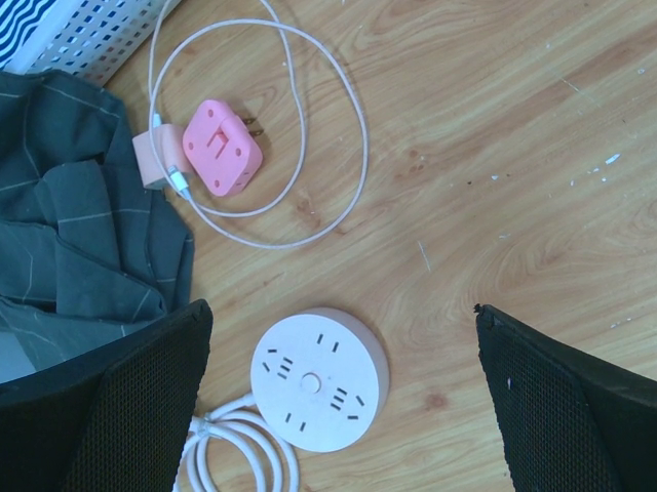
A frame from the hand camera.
Q1. From this vantage point, how far off is the spot at pixel [342, 263], in millimeters? Format: JSON
A1. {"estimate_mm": 337}

Q2. Is the spot at pixel [638, 390] nearer to the camera than the spot at pixel [222, 250], or the other way round? Format: JSON
A2. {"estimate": "spot at pixel [638, 390]"}

Q3. Is the spot at pixel [282, 177] nearer to the camera than the spot at pixel [542, 445], or the other way round? Format: JSON
A3. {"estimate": "spot at pixel [542, 445]"}

Q4. Estimate depth: the spot at pixel [119, 254]. I need it in millimeters. Format: JSON
A4. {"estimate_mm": 354}

Q5. Where along the depth axis is the spot at pixel [373, 292], counting from the camera, in millimeters? Format: JSON
A5. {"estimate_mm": 328}

Q6. From the spot at pixel [373, 292], how far is the spot at pixel [542, 445], in millimeters? Format: JSON
A6. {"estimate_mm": 235}

